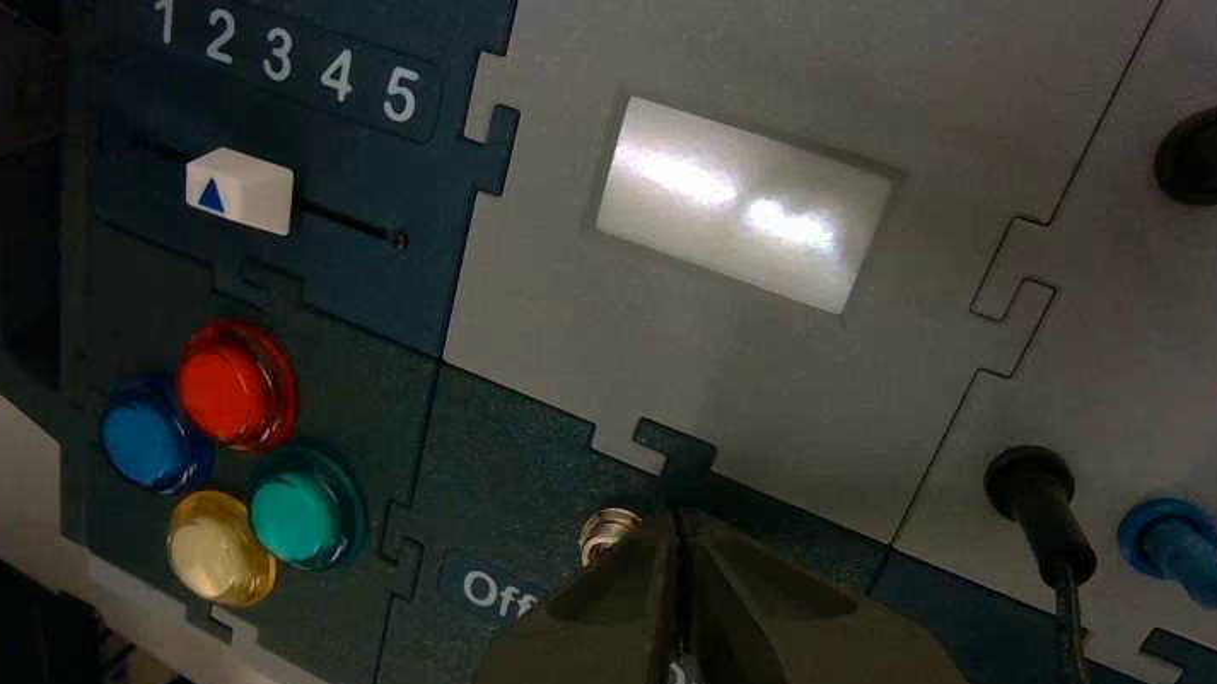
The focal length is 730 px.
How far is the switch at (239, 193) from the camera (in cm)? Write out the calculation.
Physical size ≈ 1.4 cm
Endpoints: (231, 221), (251, 157)
Apparent size = √((251 − 231)² + (221 − 157)²) = 67 px
Depth = focal length × physical size ÷ apparent size = 730 × 1.4 ÷ 67 = 15.3 cm
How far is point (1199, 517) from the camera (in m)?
0.117
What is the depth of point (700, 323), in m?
0.137
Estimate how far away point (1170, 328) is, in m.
0.113
